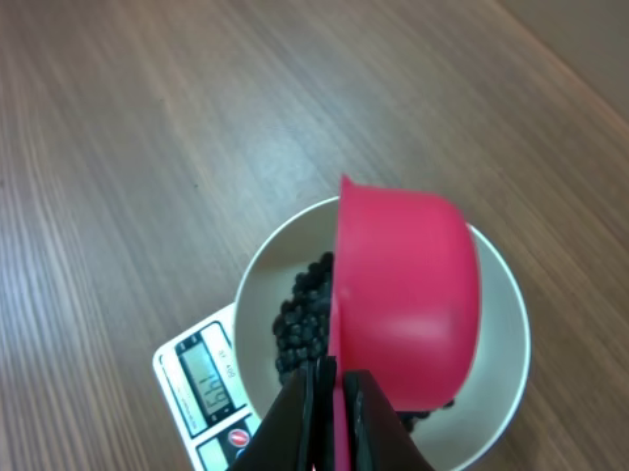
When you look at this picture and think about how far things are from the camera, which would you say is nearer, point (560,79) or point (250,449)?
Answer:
point (250,449)
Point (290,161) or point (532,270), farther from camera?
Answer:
point (290,161)
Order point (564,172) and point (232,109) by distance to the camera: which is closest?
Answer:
point (564,172)
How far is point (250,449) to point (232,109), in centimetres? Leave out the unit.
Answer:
41.2
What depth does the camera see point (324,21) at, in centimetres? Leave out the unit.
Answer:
47.0
